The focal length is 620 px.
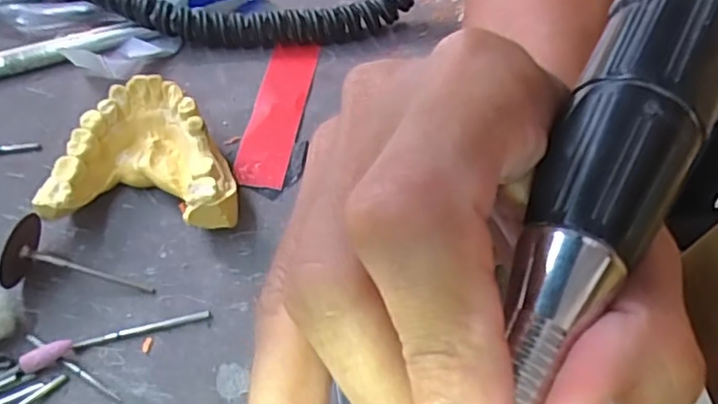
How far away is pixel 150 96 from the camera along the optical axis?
23.0 cm

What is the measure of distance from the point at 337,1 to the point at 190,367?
0.187m

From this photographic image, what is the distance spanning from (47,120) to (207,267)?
0.337 feet

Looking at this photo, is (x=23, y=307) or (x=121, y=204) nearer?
(x=23, y=307)

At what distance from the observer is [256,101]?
0.840ft

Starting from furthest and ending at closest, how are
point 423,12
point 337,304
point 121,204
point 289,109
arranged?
point 423,12 > point 289,109 > point 121,204 > point 337,304

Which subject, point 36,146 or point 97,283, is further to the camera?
point 36,146

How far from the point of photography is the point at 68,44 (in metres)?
0.271

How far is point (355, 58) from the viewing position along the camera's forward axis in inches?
10.90

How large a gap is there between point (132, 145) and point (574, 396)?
0.188 meters

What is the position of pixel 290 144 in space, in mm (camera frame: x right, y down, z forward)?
(-27, -22, 244)

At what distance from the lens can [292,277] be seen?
10.7 cm

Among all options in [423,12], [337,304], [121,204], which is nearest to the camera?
[337,304]

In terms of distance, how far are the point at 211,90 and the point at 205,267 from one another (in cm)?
8.6

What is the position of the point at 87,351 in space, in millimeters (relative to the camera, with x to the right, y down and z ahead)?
(-87, 48, 197)

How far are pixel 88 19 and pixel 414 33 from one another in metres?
0.149

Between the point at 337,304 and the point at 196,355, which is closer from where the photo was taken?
the point at 337,304

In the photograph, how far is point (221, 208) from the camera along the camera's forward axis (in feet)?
0.682

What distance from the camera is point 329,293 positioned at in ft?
0.334

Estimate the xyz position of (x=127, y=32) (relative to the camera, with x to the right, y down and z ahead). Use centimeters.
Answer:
(-10.2, -7.5, 27.5)

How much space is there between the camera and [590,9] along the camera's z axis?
219 mm

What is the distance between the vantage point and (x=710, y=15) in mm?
124

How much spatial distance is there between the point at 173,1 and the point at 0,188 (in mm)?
108
